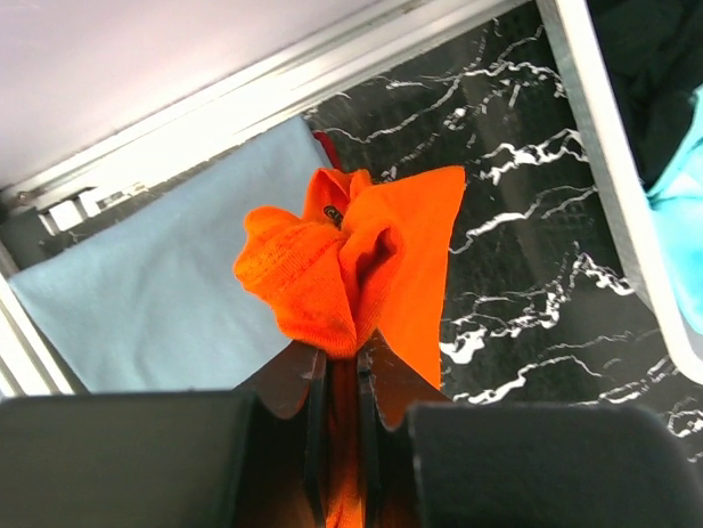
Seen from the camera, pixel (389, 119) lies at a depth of 35.6 cm.
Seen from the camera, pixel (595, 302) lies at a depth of 38.3 cm.
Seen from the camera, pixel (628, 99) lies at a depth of 27.7 cm.
